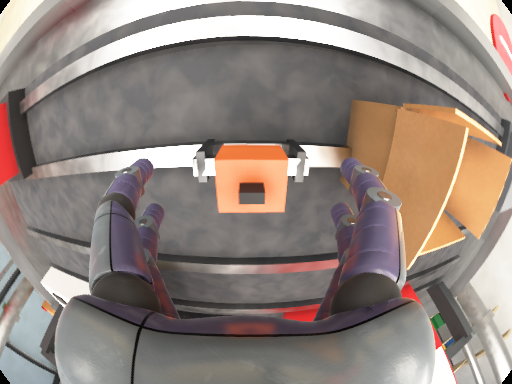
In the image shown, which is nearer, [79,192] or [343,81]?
[343,81]

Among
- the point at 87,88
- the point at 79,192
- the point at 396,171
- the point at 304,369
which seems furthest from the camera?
the point at 79,192

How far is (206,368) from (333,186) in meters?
0.306

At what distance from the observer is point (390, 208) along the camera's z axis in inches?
2.75

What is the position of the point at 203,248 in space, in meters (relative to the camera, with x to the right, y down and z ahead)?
(-0.103, 0.111, 0.347)

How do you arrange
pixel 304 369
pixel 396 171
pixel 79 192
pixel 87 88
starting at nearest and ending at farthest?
pixel 304 369
pixel 396 171
pixel 87 88
pixel 79 192

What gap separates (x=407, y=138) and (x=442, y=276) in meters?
1.056

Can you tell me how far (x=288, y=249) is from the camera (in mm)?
354

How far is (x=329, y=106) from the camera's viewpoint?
23.0 cm

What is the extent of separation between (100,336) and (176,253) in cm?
37.6

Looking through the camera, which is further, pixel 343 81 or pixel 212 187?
pixel 212 187

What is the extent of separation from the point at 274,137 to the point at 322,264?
0.896ft

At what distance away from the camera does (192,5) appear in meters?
0.162

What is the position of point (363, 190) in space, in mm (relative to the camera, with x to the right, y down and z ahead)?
(61, -1, 95)

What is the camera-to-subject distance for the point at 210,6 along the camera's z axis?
0.157 metres

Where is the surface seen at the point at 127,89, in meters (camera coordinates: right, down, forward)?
(-0.190, -0.151, 0.203)

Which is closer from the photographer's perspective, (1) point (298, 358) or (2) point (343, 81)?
(1) point (298, 358)

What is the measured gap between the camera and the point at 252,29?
0.164 metres

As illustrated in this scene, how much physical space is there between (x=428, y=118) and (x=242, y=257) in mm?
365

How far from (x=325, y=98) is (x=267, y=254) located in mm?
296

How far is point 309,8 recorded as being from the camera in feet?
0.525

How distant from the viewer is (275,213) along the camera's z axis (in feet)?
1.022

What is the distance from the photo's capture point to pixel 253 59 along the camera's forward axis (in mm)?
200
